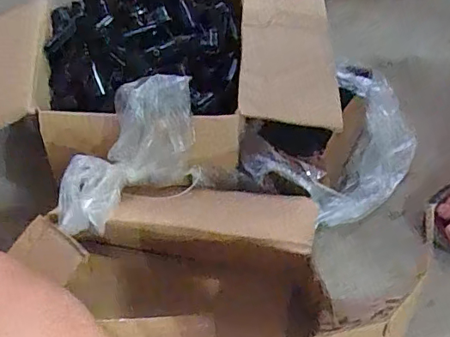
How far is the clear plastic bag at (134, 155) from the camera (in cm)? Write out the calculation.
Opposite edges: (183, 75), (73, 236)
Actual span ≈ 23.6 cm
Span in pixels = √((183 − 73)² + (236 − 75)²) = 195 px
Focal length ≈ 500 px
Distance = focal length × actual span / span in pixels = 500 × 23.6 / 195 = 60.5 cm
